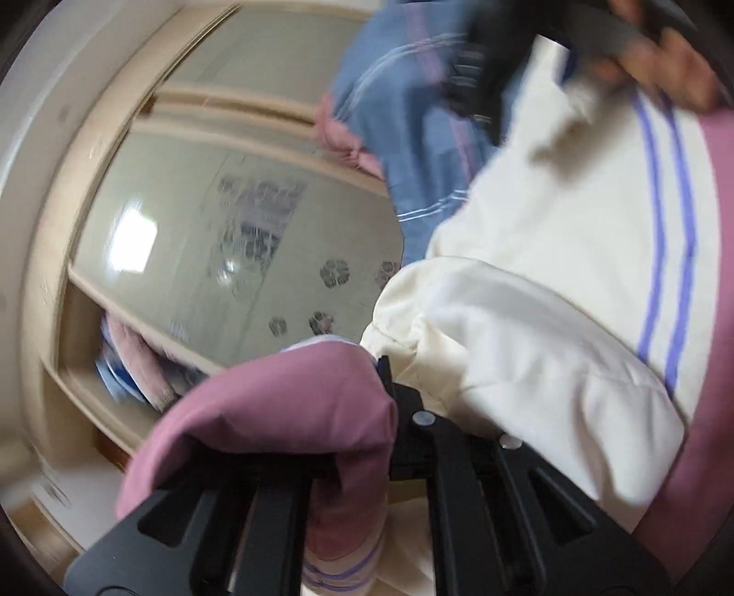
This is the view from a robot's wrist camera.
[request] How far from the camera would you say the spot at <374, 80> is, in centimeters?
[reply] 38.4
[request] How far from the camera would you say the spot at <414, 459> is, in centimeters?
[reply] 6.8
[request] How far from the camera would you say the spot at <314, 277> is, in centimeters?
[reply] 85.4
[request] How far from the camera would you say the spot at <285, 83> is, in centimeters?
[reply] 83.6
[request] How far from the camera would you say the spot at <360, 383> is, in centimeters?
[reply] 7.2
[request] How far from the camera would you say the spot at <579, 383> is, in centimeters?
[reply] 6.6
